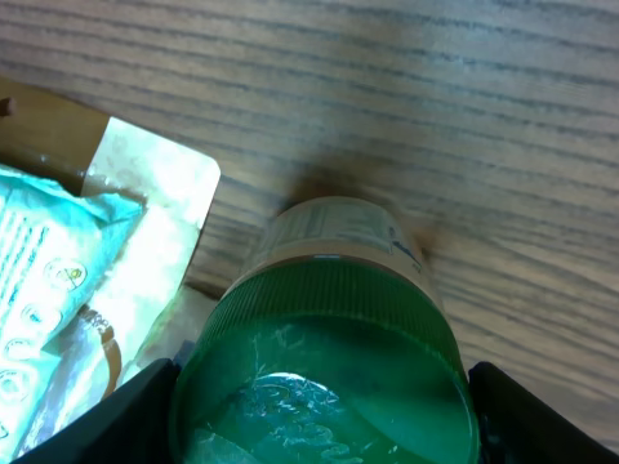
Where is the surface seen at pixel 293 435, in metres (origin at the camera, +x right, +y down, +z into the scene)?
(-0.003, 0.040, 0.082)

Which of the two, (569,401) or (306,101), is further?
(569,401)

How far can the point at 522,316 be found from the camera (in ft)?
0.530

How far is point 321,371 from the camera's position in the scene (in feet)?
0.254

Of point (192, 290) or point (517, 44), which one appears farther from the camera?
point (192, 290)

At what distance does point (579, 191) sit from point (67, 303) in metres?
0.186

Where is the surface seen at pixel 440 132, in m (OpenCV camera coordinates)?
(0.046, -0.035, 0.143)

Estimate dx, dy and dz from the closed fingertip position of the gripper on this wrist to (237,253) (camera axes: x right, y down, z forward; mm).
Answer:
(-34, -26, 76)

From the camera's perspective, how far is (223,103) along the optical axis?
0.151 m

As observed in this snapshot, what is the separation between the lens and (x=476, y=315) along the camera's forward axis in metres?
0.164

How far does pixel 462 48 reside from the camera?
0.437ft

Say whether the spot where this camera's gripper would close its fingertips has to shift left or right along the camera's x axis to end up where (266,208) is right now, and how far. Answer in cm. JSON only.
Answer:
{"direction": "left", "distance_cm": 2.2}

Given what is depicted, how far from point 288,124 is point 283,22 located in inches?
1.31

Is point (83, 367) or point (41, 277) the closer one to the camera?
point (41, 277)

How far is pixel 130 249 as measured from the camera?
0.168 meters

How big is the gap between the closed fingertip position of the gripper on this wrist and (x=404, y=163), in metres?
0.085

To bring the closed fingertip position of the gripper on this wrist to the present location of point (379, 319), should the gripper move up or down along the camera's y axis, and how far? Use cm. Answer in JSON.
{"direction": "up", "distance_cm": 1.8}

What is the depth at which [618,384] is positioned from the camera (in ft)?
0.543

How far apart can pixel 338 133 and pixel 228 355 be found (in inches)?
3.70

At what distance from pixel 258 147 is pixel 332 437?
0.344 feet

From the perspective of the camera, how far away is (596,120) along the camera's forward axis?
0.440 feet

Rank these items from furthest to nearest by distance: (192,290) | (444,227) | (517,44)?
(192,290), (444,227), (517,44)

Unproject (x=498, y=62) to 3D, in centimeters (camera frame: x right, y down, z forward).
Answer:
(6.2, -5.6, 13.3)

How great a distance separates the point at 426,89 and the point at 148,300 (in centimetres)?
13.8

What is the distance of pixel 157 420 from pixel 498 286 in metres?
0.131

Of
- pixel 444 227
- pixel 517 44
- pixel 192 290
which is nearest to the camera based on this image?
pixel 517 44

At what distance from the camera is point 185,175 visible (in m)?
0.161
